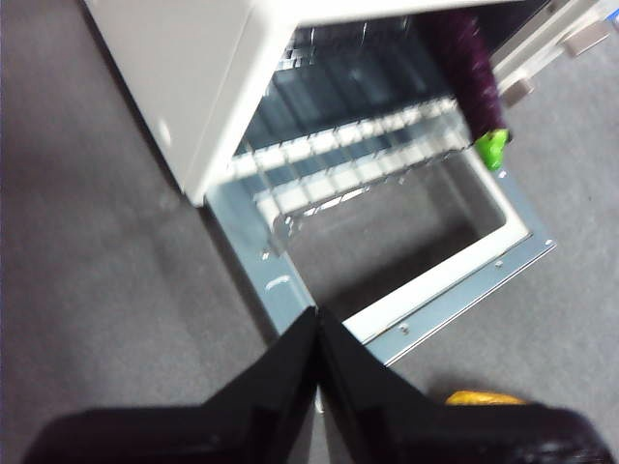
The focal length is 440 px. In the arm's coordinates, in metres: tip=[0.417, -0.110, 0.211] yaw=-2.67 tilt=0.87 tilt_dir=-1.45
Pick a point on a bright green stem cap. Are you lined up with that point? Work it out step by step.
Bright green stem cap: pixel (488, 145)
Spot straight below the gripper: (205, 398)
Offset right in the picture: about 0.187 m
Offset up in the picture: about 0.186 m
Picture right, in the arm's axes = (cos(yaw), sin(yaw)) = (cos(-2.67), sin(-2.67)) = (-0.891, -0.454)
Picture up, in the arm's axes = (-sin(yaw), cos(yaw)) = (0.454, -0.891)
Move = offset right * picture right + offset up * picture up = 0.187 * (-0.891, -0.454) + 0.186 * (0.454, -0.891) = (-0.082, -0.251) m
New position = tip + move = (0.417, -0.110) + (-0.082, -0.251) = (0.335, -0.361) m
Distance to move = sqrt((-0.082)^2 + (-0.251)^2) = 0.264 m
Lined up (within 0.02 m)? 0.264 >= 0.02, so no
